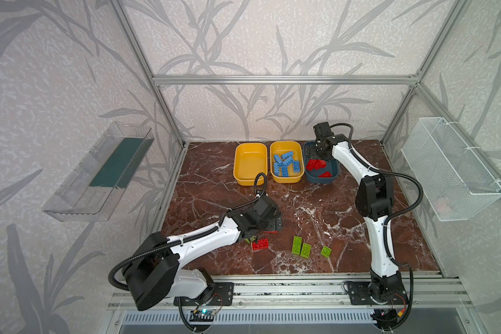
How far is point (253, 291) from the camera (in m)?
0.764
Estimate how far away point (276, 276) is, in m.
0.811
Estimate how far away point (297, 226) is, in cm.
91.1
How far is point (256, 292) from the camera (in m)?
0.764
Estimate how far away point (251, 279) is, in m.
0.798
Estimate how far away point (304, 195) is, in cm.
100.8
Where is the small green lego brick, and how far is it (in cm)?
(326, 251), 82.8 cm
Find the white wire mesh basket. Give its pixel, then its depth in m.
(458, 182), 0.636 m
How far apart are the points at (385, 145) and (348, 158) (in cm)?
72.1
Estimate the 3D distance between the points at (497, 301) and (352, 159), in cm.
62.1
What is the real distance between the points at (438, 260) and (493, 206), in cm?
33.6
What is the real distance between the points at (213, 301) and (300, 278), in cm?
31.9
